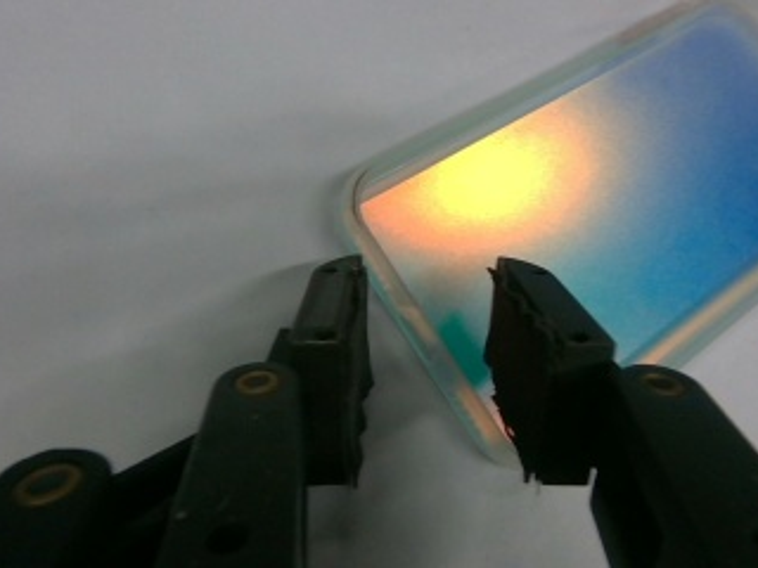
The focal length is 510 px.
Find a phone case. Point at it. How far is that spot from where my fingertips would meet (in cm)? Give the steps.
Where the fingertips would meet: at (428, 314), depth ≈ 11.2 cm
Phone case: at (612, 173), depth ≈ 13.1 cm
Ahead = object depth - fingertip depth = 13.1 - 11.2 = 1.9 cm
Right of the fingertips ≈ 4.9 cm
Down from the fingertips ≈ -3.5 cm
Total distance = sqrt(ahead^2 + right^2 + down^2) = sqrt(1.9^2 + 4.9^2 + (-3.5)^2) = 6.3 cm
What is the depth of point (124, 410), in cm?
9.9
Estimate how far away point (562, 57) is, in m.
0.139
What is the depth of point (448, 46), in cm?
13.4
